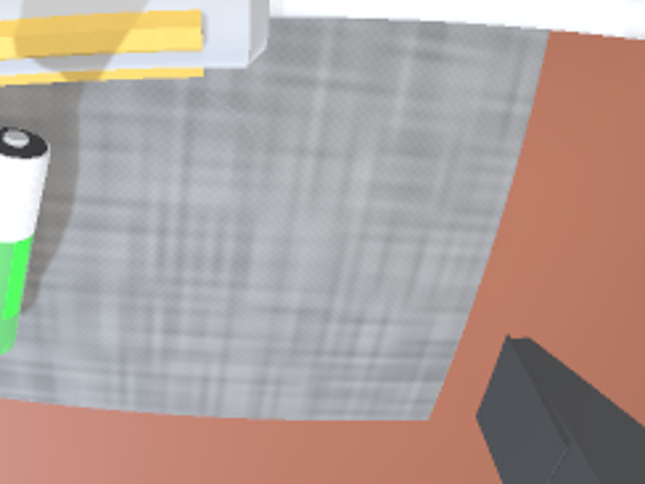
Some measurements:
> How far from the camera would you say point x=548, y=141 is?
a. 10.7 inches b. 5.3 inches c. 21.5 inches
b.
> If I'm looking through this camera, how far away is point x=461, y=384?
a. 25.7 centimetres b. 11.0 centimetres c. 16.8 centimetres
c.
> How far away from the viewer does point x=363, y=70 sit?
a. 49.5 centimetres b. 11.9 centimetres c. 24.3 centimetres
b.
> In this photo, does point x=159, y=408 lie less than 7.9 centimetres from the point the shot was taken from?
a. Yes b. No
b.
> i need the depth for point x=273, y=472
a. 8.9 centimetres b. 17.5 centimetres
b.
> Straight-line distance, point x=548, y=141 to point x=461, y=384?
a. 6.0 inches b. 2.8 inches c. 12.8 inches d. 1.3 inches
b.
